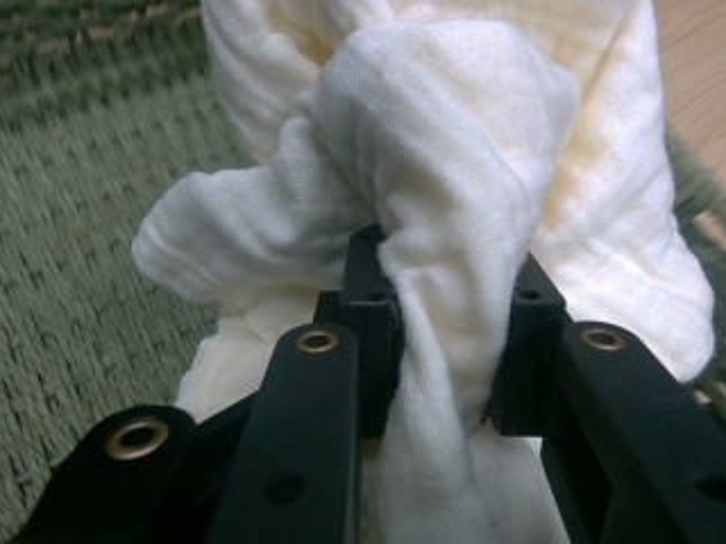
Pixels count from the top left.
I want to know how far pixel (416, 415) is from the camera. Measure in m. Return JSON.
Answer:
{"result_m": 0.080}
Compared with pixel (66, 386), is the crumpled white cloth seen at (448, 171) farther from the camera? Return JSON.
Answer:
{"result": false}
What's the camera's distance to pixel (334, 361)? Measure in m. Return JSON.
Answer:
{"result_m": 0.071}
